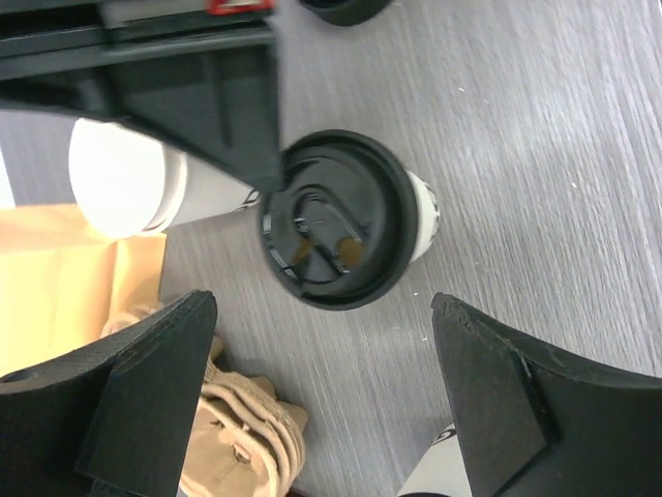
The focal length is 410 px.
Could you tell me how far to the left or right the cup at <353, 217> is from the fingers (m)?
0.014 m to the right, more or less.
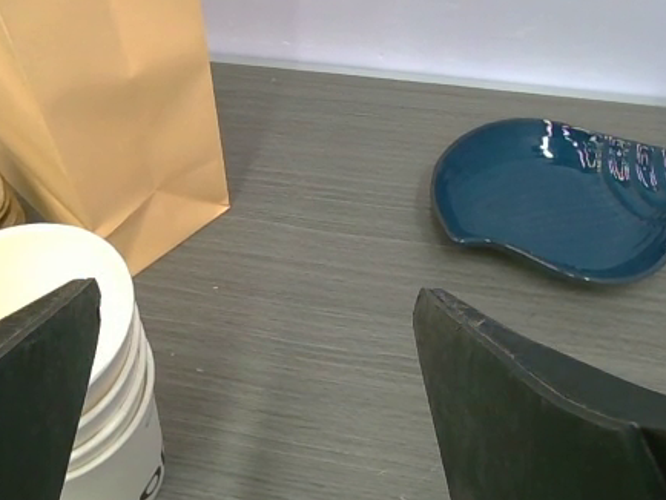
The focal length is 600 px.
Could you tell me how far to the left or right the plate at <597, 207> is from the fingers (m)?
0.247 m to the right, more or less.
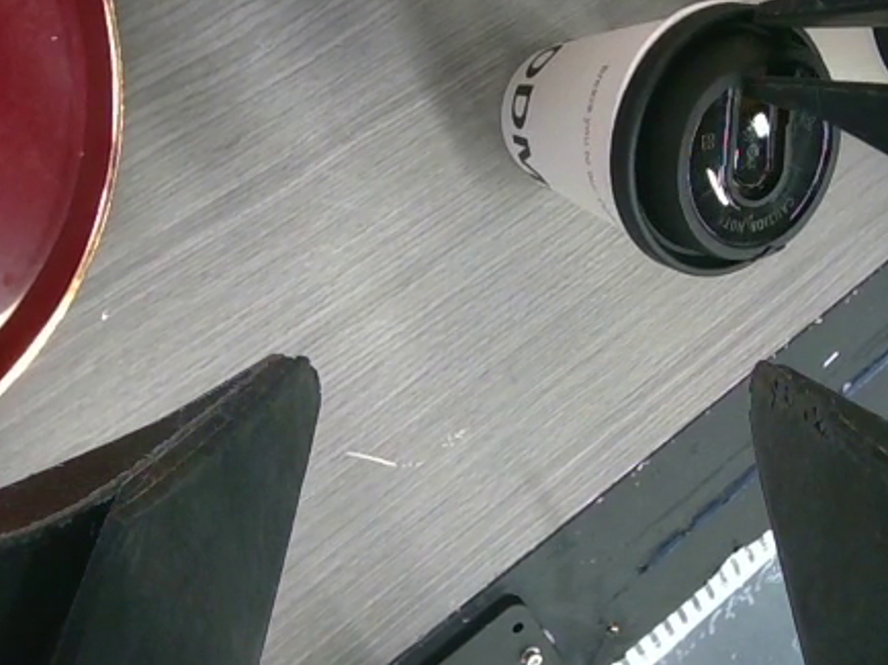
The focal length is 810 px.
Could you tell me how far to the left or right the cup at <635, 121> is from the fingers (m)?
0.030 m to the right, more or less.
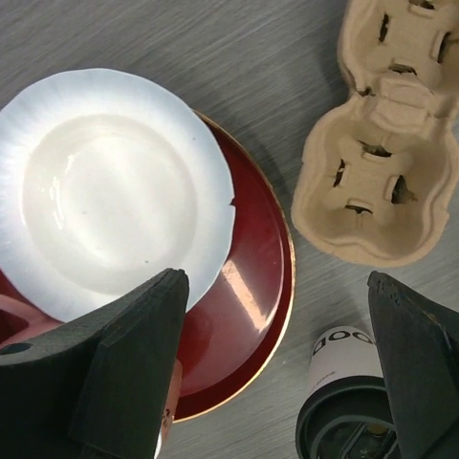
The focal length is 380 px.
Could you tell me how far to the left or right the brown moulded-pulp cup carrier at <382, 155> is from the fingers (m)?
0.082 m to the right, more or less.
